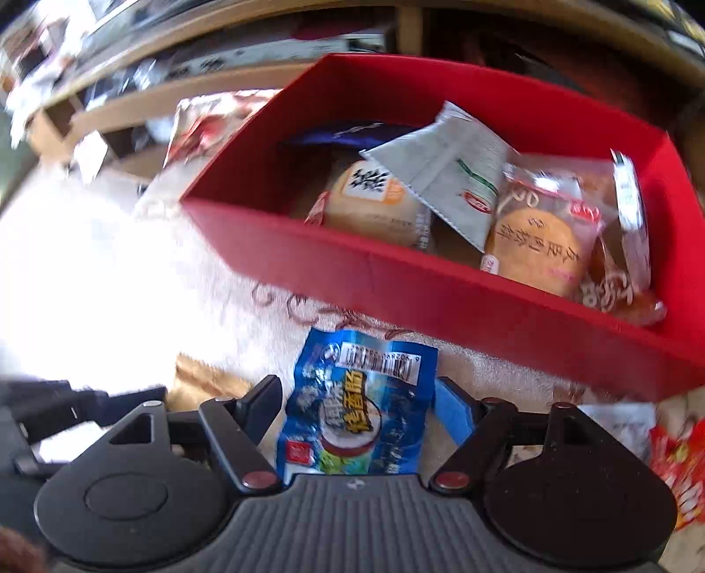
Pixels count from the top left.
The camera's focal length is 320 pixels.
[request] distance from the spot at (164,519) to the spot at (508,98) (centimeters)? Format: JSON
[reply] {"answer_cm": 27.7}
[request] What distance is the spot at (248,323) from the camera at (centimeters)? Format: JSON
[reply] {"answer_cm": 18.5}
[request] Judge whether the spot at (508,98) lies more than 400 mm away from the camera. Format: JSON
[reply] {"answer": false}
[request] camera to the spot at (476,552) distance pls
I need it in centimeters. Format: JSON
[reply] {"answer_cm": 3.7}
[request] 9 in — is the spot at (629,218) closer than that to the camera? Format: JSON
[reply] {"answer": true}
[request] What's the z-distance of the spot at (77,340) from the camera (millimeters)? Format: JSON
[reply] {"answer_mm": 199}
